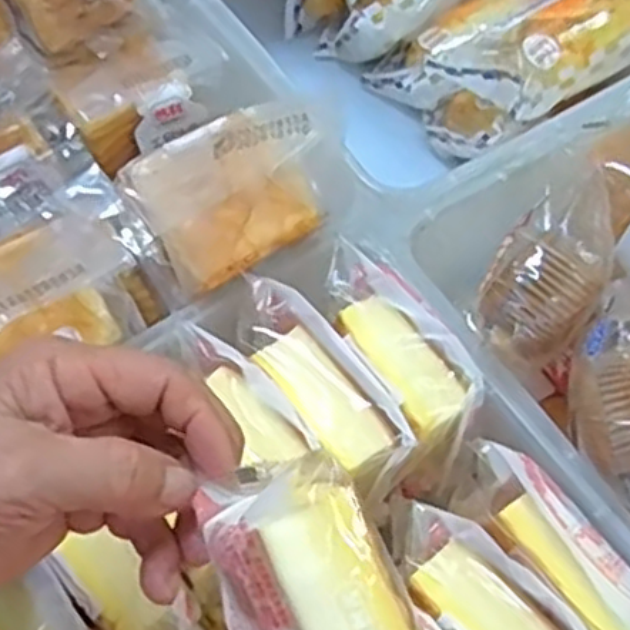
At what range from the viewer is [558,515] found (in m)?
0.350

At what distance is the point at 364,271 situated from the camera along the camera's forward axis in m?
0.404

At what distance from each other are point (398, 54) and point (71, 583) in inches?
16.67

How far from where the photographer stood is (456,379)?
1.249ft

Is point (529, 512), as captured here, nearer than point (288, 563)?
No

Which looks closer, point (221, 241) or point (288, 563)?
point (288, 563)

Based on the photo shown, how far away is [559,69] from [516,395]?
0.221 meters

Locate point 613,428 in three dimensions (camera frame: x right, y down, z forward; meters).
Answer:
(0.127, 0.048, 0.364)

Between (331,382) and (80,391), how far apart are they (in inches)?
5.66

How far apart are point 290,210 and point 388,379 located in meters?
0.091

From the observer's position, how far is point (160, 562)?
270mm

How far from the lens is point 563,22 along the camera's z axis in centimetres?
52.6

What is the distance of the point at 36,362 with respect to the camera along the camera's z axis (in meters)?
0.260

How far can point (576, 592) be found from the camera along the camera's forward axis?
1.118 feet

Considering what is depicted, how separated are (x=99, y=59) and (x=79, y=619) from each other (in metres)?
0.317

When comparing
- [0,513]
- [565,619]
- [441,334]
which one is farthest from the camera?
[441,334]

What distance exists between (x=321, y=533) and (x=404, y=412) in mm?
177

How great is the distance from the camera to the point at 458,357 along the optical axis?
0.383m

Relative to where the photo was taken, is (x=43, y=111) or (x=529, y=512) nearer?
(x=529, y=512)

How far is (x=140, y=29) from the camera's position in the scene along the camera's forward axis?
516mm

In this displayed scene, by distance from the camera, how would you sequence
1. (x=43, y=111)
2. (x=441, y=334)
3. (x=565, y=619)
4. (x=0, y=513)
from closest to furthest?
(x=0, y=513)
(x=565, y=619)
(x=441, y=334)
(x=43, y=111)

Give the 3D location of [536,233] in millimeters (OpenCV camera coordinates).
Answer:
(97, -35, 383)

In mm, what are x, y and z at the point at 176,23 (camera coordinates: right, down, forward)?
(-78, -162, 507)
